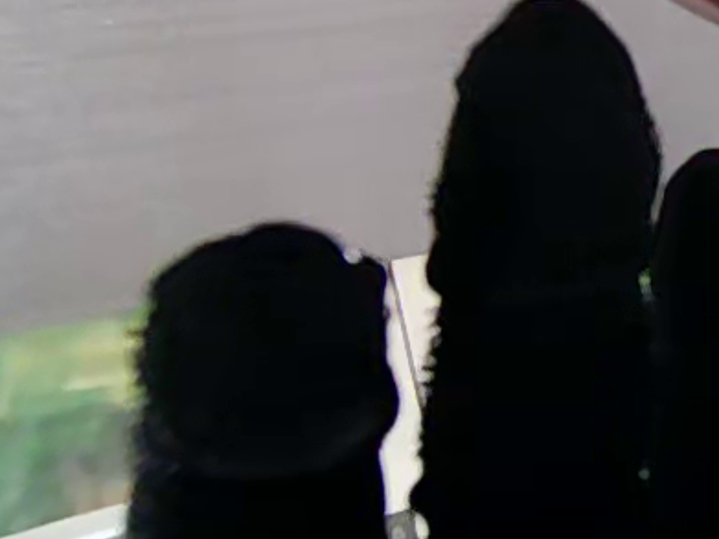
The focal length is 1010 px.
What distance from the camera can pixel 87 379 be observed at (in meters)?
0.49

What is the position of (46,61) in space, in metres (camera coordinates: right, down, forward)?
(-0.074, -0.053, 0.281)

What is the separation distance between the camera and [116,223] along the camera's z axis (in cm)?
39.1

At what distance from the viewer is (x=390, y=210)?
1.403 feet

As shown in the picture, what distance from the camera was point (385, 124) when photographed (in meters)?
0.35

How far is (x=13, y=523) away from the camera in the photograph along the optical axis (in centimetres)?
47.8

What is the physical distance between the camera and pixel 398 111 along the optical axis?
13.32 inches

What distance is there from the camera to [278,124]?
335 mm

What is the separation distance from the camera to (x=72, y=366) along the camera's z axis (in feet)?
1.62

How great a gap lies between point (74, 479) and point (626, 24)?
307mm

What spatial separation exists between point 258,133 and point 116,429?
193 mm

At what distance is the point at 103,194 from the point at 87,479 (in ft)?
0.53

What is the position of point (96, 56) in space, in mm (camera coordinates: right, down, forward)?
(-63, -55, 281)

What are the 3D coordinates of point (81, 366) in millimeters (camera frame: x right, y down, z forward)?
(-111, 40, 493)

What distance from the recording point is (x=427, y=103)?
336 mm

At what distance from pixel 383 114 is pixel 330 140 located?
2.2 centimetres
